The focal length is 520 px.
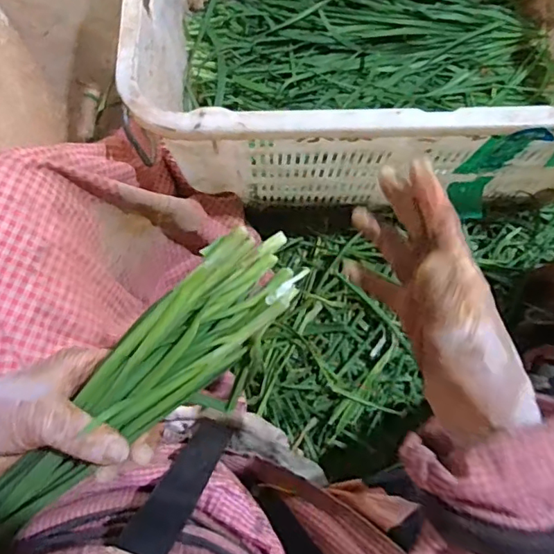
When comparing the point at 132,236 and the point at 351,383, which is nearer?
the point at 132,236

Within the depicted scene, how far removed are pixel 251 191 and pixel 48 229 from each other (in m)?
0.350

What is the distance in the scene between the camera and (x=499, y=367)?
0.282 meters

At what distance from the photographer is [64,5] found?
98.5 cm

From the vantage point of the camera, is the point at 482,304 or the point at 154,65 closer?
the point at 482,304

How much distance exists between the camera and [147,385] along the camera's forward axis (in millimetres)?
305

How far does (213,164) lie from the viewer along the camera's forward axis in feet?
2.128

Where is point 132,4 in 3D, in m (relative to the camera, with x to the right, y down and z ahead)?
(-0.167, -0.314, 0.546)

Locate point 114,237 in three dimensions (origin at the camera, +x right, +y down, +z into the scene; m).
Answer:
(-0.180, -0.048, 0.559)

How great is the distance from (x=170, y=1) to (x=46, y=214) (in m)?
0.438

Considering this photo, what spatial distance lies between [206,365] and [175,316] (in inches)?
1.28

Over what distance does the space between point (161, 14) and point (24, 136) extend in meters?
0.248

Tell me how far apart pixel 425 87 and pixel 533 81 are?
16.2 centimetres

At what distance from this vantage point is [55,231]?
1.426 ft

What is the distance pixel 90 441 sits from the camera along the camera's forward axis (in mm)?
297

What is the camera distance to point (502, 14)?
2.595 feet

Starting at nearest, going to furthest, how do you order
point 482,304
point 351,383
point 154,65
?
point 482,304 → point 154,65 → point 351,383

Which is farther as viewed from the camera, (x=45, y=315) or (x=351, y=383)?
(x=351, y=383)

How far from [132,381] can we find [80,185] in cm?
25.8

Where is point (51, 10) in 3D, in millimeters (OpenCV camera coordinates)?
(-460, -546, 962)

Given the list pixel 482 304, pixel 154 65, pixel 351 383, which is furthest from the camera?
pixel 351 383

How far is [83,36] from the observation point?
2.971 ft

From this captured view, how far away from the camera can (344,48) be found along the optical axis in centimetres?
77.6
